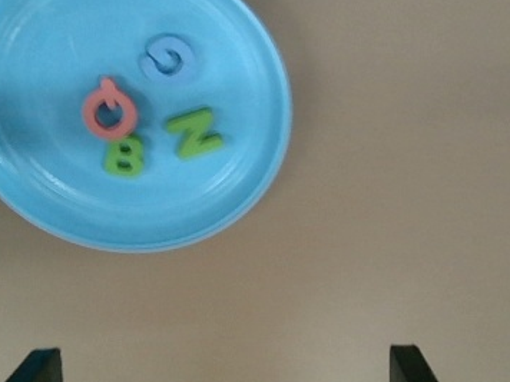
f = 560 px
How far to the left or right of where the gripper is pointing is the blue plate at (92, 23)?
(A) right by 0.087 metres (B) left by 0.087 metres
(B) left by 0.087 metres
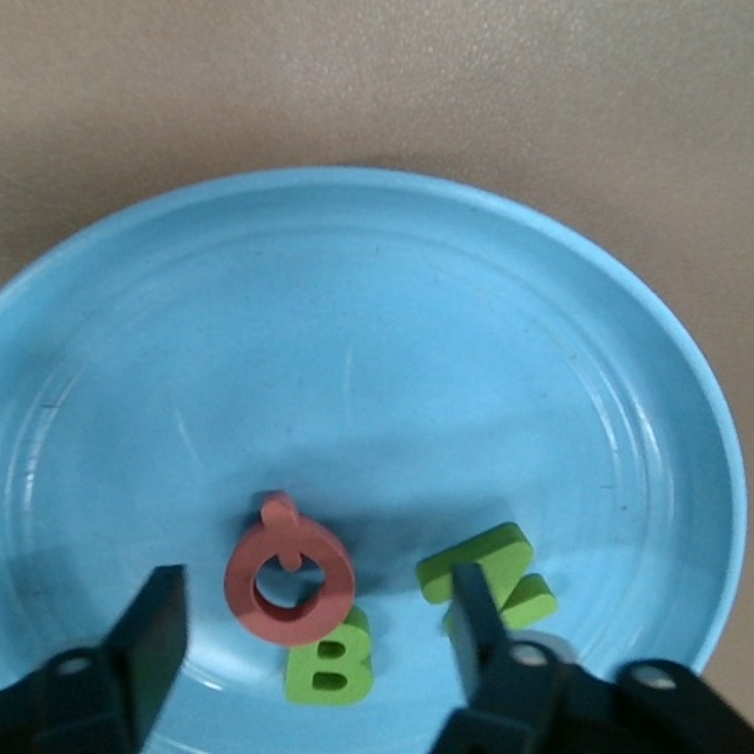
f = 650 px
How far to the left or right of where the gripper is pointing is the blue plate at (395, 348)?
Right by 0.019 metres
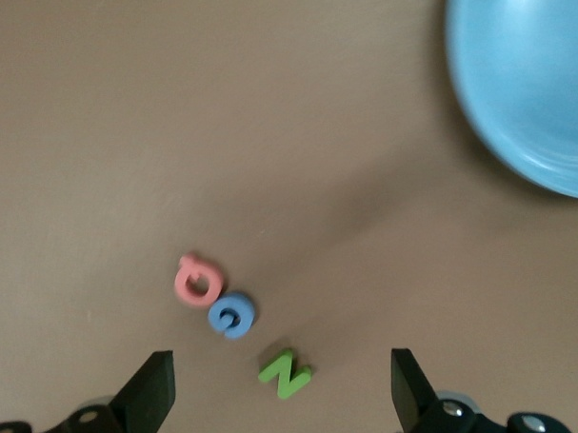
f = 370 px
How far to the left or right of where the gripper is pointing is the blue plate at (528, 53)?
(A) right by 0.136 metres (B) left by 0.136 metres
(A) right by 0.136 metres
